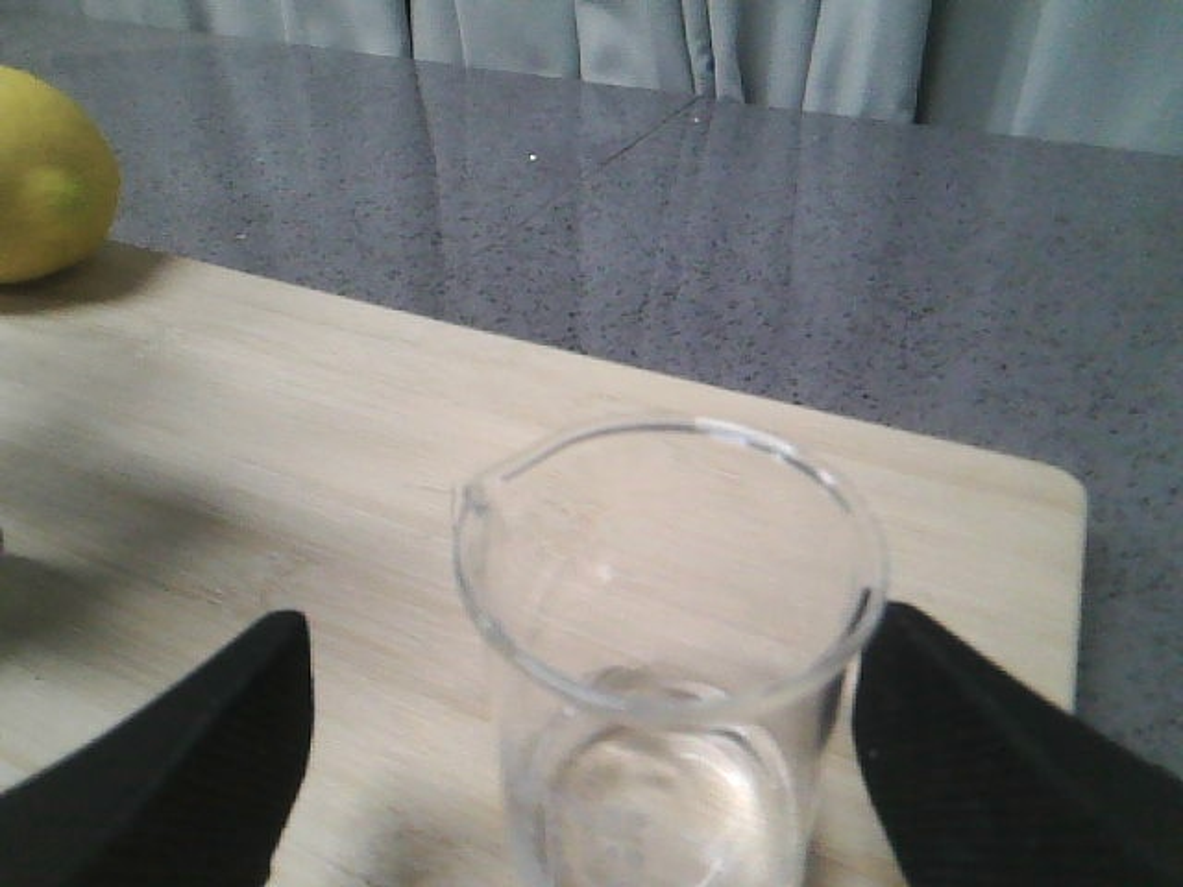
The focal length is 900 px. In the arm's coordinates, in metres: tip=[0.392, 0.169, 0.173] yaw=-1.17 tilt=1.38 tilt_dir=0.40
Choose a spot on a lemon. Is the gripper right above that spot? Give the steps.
Lemon: pixel (60, 170)
Going straight down, the gripper lands at: (612, 840)
Gap right in the image ≈ -0.149 m
Gap up in the image ≈ 0.179 m
Image right, in the arm's axes = (cos(yaw), sin(yaw)) = (cos(-1.17), sin(-1.17)) = (0.390, -0.921)
Image up, in the arm's axes = (-sin(yaw), cos(yaw)) = (0.921, 0.390)
Move = gap right × image right + gap up × image up = -0.149 × (0.390, -0.921) + 0.179 × (0.921, 0.390) = (0.107, 0.207) m
Goal = tip + move = (0.392, 0.169) + (0.107, 0.207) = (0.499, 0.376) m
Distance to move = √(0.107² + 0.207²) = 0.233 m
Lined up (within 0.02 m)? 0.233 ≥ 0.02, so no
